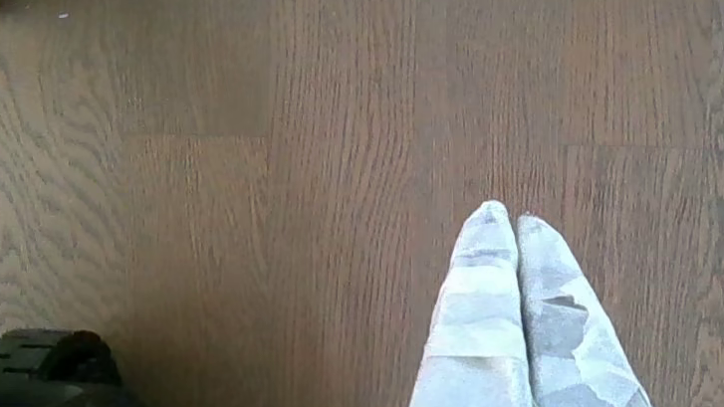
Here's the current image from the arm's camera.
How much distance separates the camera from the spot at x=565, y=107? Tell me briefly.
Its depth is about 53.4 centimetres.
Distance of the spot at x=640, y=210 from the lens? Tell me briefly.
The depth is 52.3 centimetres.
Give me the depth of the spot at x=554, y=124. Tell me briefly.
I'd estimate 53.5 centimetres.
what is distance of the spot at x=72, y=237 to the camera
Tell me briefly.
That's 59.2 centimetres.
